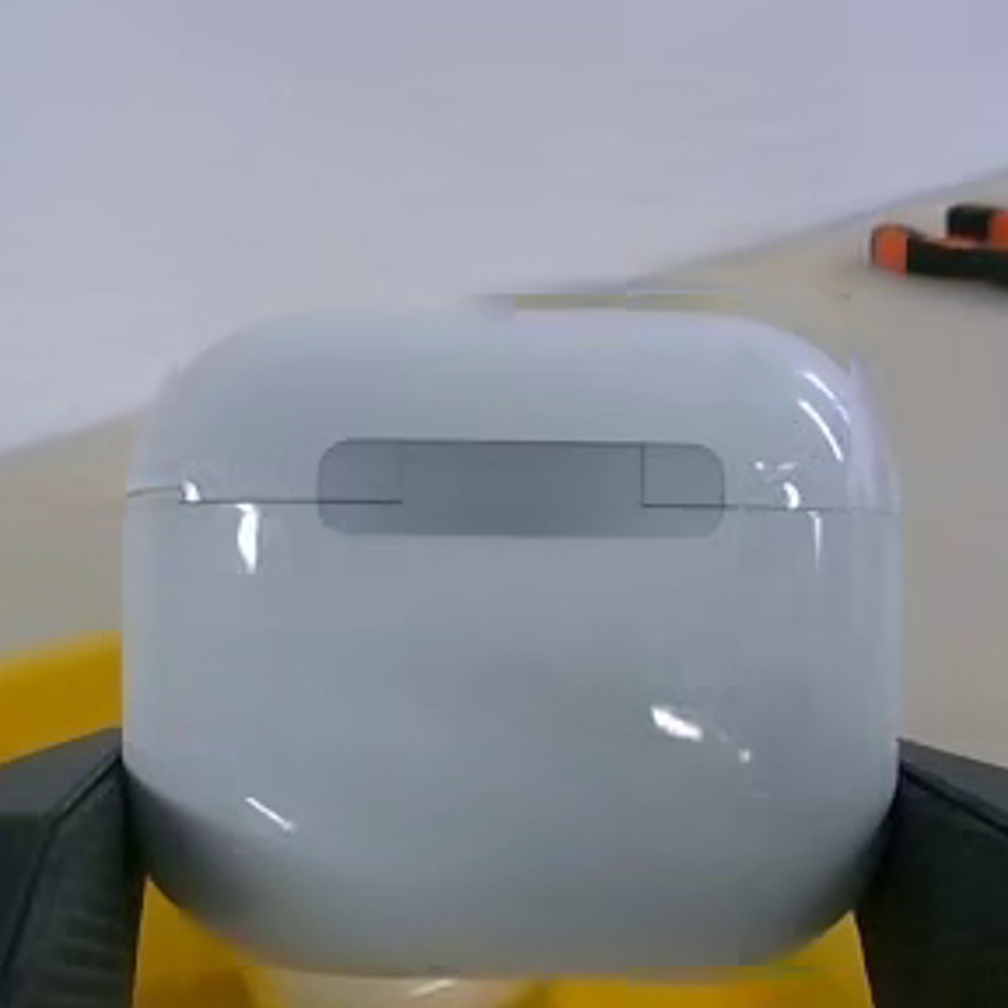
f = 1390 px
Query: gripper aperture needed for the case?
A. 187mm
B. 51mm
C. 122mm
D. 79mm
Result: B
